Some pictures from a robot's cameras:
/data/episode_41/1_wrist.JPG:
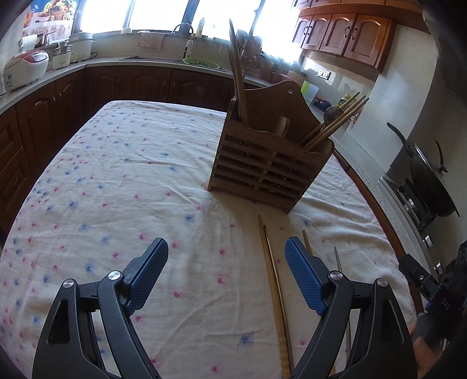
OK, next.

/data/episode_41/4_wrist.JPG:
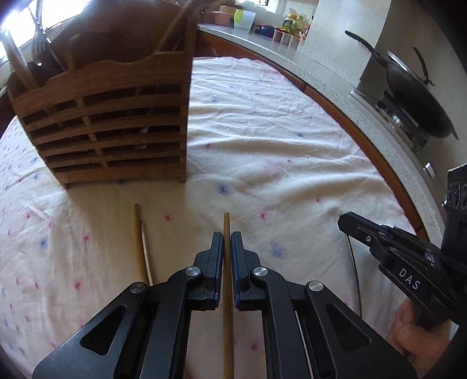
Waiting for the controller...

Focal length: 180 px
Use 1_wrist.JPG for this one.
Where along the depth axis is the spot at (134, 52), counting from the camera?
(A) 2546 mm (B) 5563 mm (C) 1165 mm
C
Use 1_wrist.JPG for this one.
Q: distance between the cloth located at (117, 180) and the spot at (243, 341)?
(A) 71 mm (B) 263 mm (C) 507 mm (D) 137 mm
B
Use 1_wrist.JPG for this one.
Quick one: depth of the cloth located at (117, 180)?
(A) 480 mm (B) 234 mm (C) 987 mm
B
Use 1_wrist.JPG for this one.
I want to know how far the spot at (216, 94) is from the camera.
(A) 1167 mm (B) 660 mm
A
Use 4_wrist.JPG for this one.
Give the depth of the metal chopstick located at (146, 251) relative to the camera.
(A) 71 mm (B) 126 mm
B
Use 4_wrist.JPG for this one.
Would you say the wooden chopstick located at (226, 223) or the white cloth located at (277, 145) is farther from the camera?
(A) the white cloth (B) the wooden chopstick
A
